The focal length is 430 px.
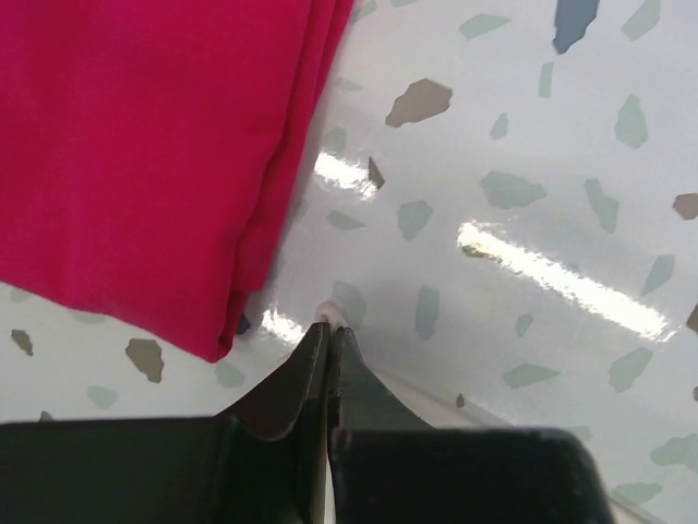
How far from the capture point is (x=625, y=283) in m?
0.138

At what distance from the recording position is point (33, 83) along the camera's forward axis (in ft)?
0.458

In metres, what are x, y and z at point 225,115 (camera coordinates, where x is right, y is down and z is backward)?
(-0.040, -0.046, -0.131)

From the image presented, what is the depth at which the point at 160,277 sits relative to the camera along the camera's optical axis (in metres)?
0.138

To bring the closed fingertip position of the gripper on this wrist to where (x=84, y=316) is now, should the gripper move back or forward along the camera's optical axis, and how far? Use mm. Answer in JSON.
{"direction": "forward", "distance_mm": 21}

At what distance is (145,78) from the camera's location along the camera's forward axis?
133 mm

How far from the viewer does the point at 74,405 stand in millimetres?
176

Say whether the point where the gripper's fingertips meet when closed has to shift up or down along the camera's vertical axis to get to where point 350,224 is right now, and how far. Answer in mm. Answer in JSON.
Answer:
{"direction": "up", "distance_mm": 39}

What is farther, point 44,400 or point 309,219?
point 44,400

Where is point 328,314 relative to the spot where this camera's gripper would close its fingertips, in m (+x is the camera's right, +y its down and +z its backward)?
(-0.002, -0.007, -0.006)

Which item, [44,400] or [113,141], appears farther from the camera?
[44,400]

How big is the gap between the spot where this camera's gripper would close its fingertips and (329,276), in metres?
0.021

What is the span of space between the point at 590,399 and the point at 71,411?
0.203 metres

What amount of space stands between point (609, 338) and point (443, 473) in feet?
0.444

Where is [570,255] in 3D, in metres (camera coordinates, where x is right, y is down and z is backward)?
(0.071, -0.003, -0.140)

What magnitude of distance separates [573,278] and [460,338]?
42 mm

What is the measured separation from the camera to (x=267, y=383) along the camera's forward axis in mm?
93

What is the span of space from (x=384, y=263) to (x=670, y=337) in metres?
0.097

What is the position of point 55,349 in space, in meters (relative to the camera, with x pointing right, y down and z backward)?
(-0.124, 0.035, -0.173)

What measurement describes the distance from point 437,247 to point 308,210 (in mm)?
47

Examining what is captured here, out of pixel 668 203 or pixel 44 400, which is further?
pixel 44 400

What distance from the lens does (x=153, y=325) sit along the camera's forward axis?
14.2cm

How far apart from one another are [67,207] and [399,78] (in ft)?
0.394

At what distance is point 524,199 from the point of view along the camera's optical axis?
0.457 feet

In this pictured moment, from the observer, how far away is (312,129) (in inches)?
5.76
